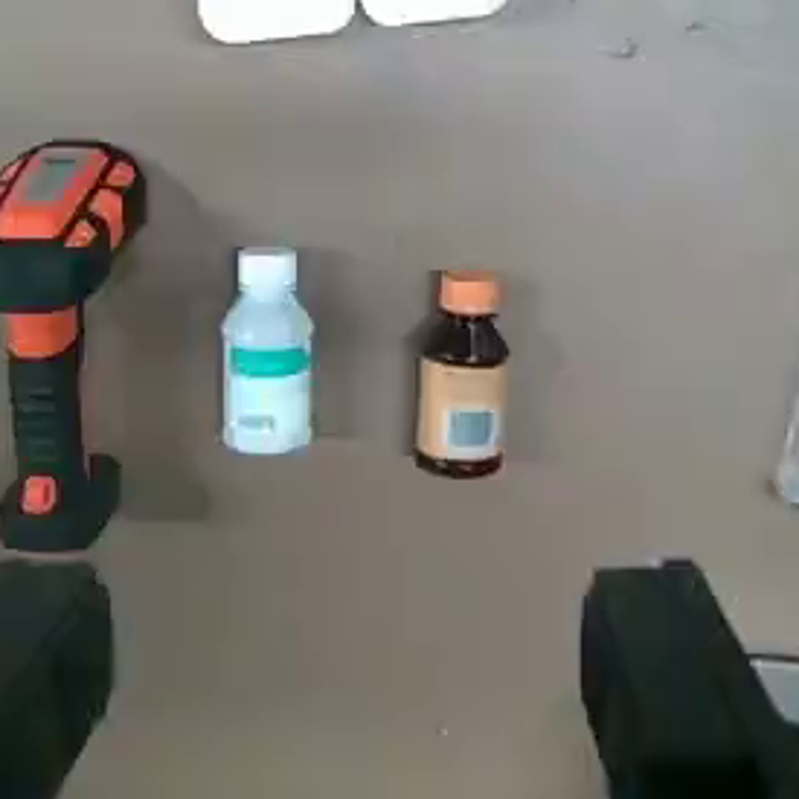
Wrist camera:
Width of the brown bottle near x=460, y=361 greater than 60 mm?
No.

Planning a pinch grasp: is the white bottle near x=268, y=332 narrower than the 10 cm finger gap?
Yes.

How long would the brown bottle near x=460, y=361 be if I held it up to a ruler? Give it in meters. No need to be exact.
0.10 m.

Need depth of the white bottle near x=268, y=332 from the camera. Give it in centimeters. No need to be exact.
55 cm.

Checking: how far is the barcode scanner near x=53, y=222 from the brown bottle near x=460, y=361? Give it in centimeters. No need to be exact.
20 cm.

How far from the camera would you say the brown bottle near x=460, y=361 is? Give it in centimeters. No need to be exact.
55 cm.

